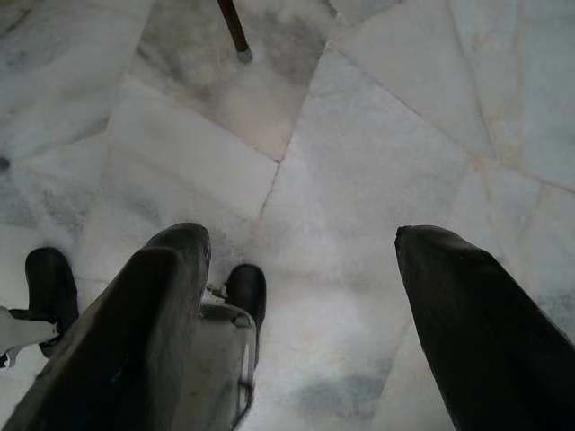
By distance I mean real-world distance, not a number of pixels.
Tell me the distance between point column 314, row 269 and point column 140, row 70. distance from point column 314, row 269 to point column 140, row 70 is roughly 463 millimetres
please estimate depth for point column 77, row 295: From where the picture was taken, point column 77, row 295 is about 627 millimetres away.
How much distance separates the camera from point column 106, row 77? The range from the camera to point column 106, row 77 is 630 millimetres.
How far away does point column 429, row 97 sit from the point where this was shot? The depth of point column 429, row 97 is 649 millimetres.
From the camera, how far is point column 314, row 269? The distance between the lens and point column 314, row 269 is 641 millimetres.
